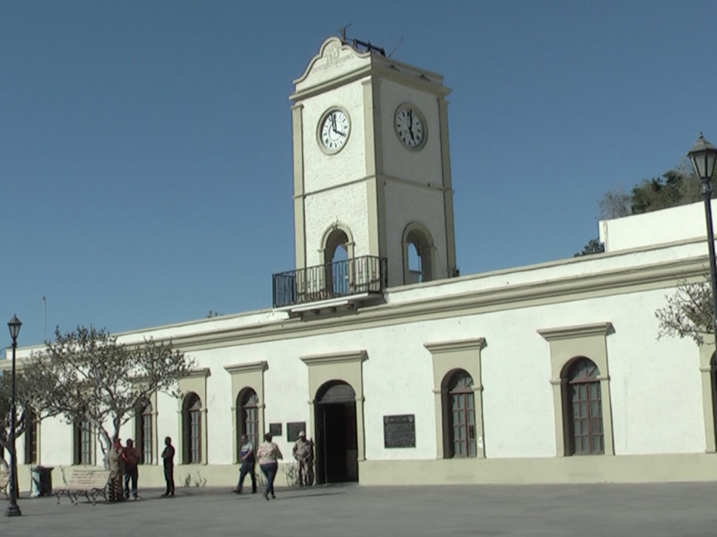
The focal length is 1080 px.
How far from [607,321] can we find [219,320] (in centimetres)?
1307

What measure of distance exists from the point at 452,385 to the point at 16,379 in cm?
1358

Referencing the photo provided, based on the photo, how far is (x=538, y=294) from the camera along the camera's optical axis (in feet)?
81.0

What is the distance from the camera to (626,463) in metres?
23.0

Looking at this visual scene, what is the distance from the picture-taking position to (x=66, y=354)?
2924cm

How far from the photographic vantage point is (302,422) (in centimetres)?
2962

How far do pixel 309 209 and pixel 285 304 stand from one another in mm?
3010

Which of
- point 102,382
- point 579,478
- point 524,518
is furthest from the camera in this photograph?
point 102,382

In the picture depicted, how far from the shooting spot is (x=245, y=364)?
3125cm

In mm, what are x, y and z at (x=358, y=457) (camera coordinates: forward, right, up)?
(28188, 12, -4949)

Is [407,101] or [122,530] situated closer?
[122,530]

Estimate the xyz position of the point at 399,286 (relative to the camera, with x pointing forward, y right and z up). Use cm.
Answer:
(2850, 109, -47)

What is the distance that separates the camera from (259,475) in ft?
100

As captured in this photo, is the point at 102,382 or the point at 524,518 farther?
the point at 102,382

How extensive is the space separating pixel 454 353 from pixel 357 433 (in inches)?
189

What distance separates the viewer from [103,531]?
17106mm

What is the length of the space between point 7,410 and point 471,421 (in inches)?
613

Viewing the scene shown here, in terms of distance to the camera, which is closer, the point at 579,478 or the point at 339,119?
the point at 579,478

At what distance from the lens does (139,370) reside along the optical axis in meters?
31.0

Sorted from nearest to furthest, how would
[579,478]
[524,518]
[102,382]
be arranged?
[524,518], [579,478], [102,382]

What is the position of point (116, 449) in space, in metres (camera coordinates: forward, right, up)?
(24.32, -5.46, -4.09)

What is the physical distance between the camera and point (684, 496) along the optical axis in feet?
59.8

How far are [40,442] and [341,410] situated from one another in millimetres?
13527
